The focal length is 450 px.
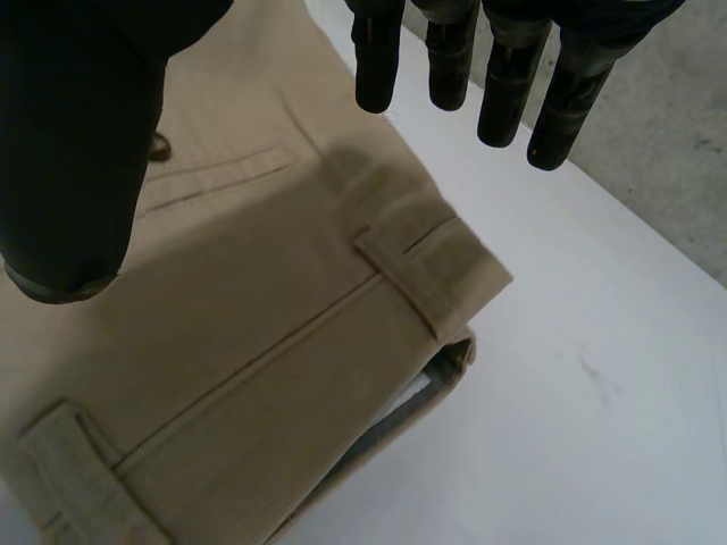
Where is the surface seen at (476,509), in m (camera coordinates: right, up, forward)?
(0.050, -0.102, 0.188)

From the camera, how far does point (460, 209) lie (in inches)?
13.77

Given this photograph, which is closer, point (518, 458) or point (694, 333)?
point (518, 458)

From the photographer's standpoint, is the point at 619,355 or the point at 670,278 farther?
the point at 670,278

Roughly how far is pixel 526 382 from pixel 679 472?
11.2 cm

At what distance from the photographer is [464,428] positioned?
0.696 ft

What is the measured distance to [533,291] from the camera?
320 mm

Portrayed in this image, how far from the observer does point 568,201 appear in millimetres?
486

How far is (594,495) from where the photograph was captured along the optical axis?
8.77 inches

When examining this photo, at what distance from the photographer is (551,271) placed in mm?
353

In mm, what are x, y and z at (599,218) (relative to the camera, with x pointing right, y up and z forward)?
(269, 56, 500)

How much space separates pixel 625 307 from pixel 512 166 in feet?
0.599

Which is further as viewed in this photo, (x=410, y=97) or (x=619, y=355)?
(x=410, y=97)

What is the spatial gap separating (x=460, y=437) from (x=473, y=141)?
0.339m

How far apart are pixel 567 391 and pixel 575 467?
0.048m

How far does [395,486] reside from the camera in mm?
179

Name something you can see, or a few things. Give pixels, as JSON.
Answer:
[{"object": "waistband", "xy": [342, 386]}]

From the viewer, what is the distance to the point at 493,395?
0.768 feet
